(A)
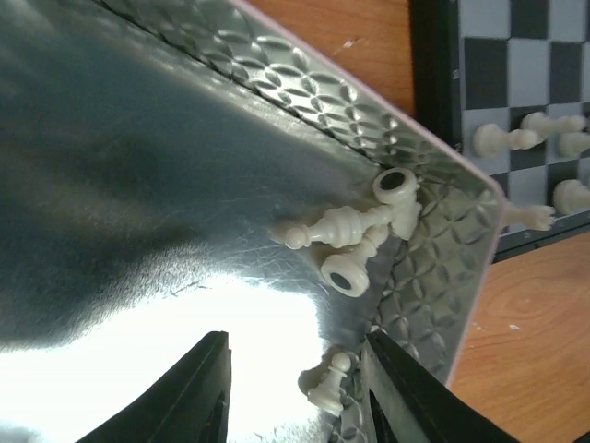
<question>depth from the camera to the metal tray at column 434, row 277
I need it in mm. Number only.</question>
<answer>149</answer>
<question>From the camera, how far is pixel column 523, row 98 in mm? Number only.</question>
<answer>179</answer>
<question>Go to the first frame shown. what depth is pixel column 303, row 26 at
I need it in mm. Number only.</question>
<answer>141</answer>
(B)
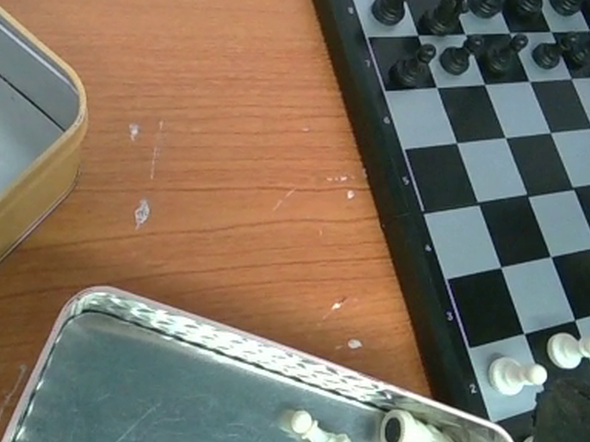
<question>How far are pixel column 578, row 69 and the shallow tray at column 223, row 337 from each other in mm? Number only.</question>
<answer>271</answer>
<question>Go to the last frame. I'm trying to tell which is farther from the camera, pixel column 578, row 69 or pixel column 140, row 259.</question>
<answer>pixel column 578, row 69</answer>
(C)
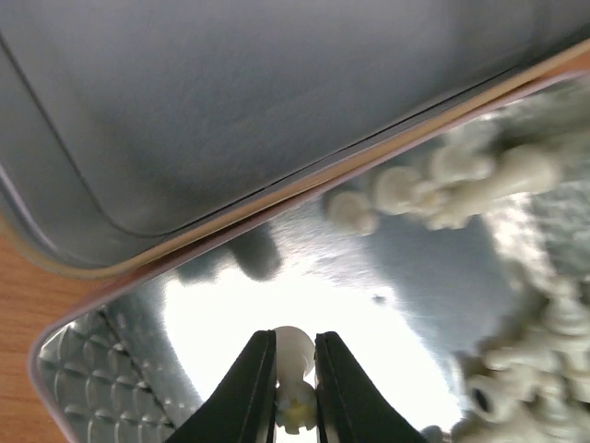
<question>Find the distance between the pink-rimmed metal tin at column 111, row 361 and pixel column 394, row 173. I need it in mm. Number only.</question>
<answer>117</answer>
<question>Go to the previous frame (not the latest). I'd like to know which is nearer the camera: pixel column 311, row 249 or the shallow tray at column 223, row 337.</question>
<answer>shallow tray at column 223, row 337</answer>
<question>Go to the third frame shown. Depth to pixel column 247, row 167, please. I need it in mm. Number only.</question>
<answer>135</answer>
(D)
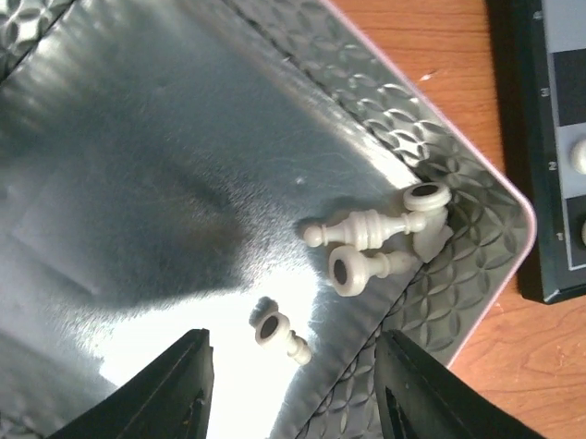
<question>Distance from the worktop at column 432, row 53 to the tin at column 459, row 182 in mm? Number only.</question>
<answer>66</answer>
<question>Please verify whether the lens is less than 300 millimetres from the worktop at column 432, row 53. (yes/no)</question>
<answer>Yes</answer>
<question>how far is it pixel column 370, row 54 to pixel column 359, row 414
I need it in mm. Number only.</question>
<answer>125</answer>
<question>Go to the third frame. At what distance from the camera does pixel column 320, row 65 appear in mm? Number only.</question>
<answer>133</answer>
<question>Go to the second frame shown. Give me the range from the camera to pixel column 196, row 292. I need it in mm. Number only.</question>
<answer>251</answer>
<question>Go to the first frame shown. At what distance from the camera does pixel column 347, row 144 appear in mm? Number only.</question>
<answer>151</answer>
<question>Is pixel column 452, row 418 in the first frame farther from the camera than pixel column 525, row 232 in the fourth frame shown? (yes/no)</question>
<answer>No</answer>
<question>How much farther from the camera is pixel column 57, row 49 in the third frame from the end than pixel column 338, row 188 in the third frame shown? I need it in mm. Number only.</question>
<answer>126</answer>
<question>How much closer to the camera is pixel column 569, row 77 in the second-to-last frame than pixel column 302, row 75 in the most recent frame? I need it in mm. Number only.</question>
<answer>53</answer>
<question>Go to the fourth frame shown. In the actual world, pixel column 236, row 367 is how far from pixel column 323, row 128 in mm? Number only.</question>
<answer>104</answer>
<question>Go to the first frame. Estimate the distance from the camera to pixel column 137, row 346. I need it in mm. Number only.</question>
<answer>124</answer>
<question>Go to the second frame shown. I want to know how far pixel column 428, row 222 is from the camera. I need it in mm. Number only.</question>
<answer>286</answer>
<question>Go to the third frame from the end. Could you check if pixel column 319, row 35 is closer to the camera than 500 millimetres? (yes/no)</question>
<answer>Yes</answer>
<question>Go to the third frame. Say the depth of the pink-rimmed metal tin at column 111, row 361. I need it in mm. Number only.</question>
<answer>121</answer>
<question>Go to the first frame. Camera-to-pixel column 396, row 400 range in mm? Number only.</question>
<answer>68</answer>
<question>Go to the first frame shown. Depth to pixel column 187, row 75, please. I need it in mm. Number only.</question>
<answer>121</answer>
